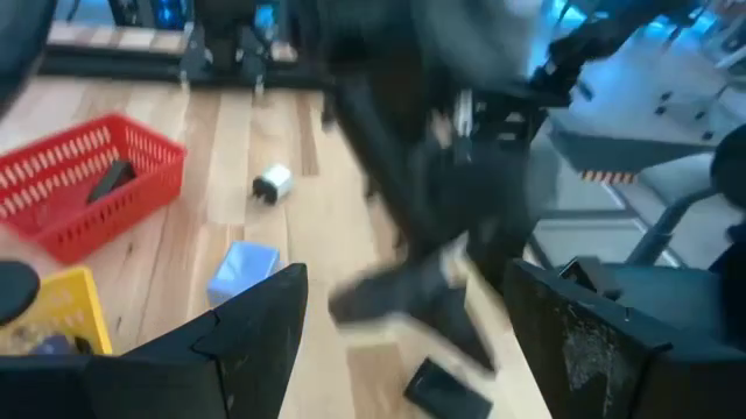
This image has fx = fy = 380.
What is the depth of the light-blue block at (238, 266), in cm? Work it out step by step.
True size ≈ 6.1 cm
Endpoints: (209, 283), (272, 248)
Apparent size = √((272 - 209)² + (283 - 248)²) = 72 px
Distance from the camera = focal length · true size / apparent size = 380 · 6.1 / 72 = 32.2 cm
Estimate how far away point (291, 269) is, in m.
0.098
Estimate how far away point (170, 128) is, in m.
0.490
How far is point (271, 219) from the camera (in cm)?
41.0
